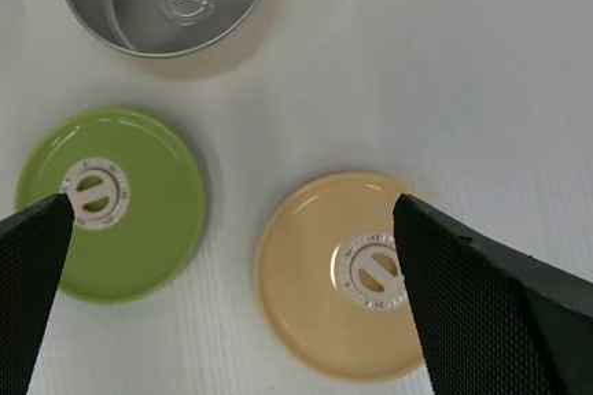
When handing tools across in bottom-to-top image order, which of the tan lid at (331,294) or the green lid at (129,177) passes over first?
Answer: the tan lid
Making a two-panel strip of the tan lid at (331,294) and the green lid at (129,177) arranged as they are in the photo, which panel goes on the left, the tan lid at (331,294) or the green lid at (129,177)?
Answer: the green lid
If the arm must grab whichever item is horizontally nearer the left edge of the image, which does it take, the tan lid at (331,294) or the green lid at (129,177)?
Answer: the green lid
